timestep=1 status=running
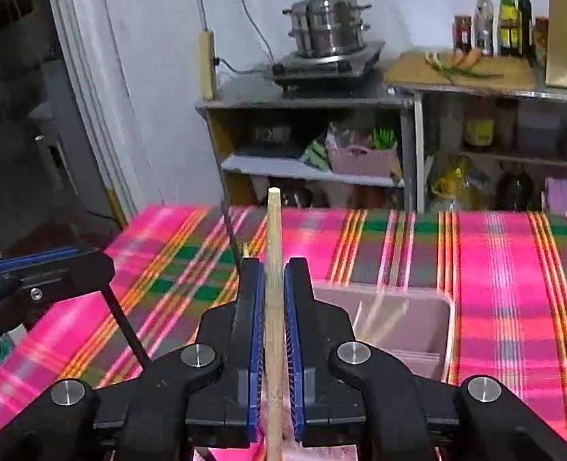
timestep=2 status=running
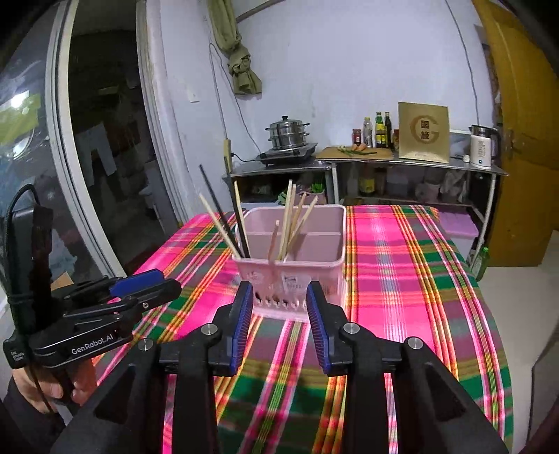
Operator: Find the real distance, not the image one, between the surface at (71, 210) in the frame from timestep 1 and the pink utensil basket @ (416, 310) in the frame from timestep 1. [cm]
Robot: 235.3cm
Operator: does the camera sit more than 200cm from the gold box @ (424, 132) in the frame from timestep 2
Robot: no
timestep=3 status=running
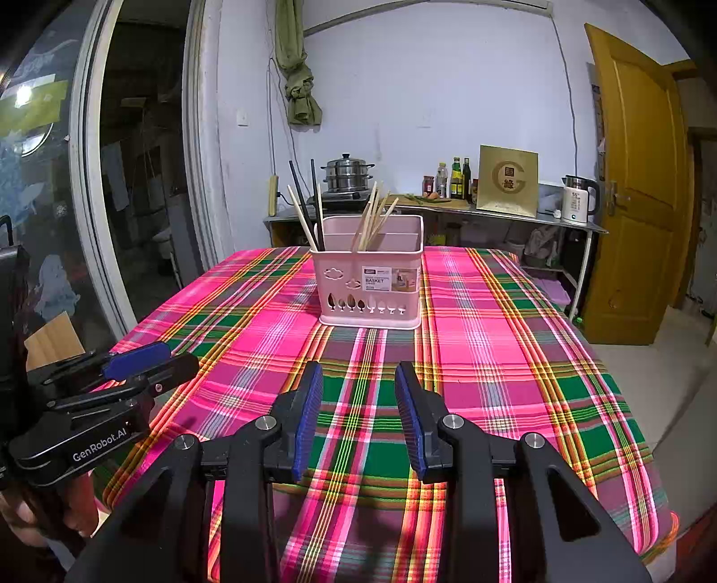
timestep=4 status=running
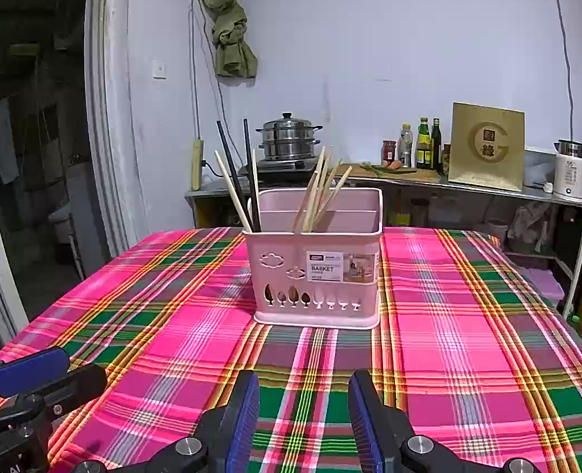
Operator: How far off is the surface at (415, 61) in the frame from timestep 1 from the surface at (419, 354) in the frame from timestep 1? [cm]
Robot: 114.8cm
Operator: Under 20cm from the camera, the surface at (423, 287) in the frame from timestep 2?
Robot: no
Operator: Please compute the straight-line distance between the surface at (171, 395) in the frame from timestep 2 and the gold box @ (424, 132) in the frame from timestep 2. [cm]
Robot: 130.4cm
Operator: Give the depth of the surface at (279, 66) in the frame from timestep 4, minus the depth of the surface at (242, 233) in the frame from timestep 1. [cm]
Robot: 104.4cm
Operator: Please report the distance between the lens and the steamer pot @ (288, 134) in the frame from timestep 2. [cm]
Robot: 126.9cm
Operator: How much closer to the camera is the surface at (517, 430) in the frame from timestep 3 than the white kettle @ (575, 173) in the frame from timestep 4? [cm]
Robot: 75.0cm
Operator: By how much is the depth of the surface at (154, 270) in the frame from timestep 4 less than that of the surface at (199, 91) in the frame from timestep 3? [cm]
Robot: 29.3cm
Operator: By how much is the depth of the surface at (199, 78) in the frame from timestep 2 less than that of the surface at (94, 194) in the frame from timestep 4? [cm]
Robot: 63.8cm
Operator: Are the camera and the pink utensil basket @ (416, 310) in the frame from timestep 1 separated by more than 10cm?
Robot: yes
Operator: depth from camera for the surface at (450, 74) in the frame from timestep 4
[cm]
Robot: 142.5cm
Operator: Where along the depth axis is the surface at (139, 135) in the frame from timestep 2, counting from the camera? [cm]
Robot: 230.1cm
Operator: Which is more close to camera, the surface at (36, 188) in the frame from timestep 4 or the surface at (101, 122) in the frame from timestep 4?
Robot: the surface at (101, 122) in the frame from timestep 4
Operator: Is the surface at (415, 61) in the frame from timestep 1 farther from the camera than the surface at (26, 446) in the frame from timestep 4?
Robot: yes
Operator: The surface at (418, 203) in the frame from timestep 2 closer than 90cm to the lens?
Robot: no
